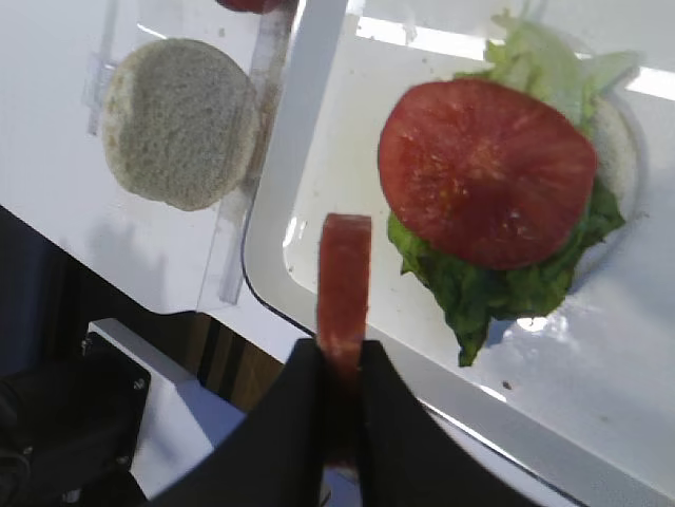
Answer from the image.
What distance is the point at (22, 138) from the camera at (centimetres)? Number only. 44.3
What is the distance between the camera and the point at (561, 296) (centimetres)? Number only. 19.7
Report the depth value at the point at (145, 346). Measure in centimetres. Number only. 42.9
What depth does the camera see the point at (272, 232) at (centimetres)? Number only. 28.7
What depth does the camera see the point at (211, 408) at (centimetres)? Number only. 41.1
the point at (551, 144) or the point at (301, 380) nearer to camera point at (301, 380)
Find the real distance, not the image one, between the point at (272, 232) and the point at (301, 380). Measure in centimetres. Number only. 19.5
